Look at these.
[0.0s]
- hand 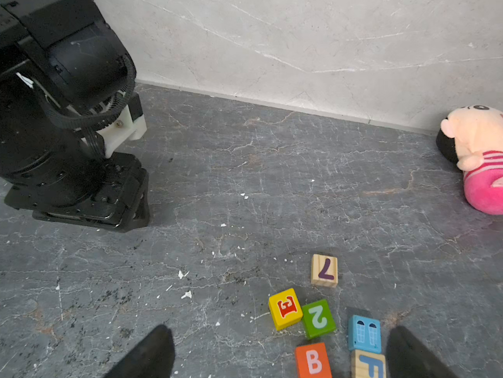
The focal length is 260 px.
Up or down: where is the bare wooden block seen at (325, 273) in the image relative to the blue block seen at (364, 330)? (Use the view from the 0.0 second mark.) up
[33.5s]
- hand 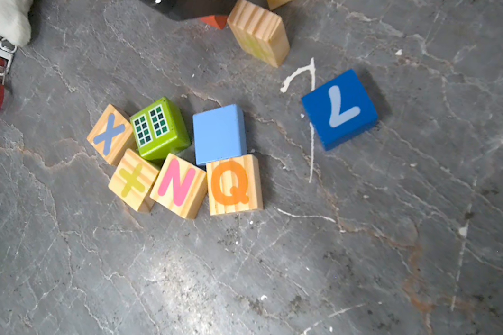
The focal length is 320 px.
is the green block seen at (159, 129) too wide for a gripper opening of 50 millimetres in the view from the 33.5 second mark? no
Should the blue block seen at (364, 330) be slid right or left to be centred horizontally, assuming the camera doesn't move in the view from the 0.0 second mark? left
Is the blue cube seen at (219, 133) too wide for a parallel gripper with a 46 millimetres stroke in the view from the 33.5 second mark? no
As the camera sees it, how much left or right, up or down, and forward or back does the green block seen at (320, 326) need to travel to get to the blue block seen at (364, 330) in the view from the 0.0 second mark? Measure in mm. 45 millimetres right, 3 millimetres down and 2 millimetres back
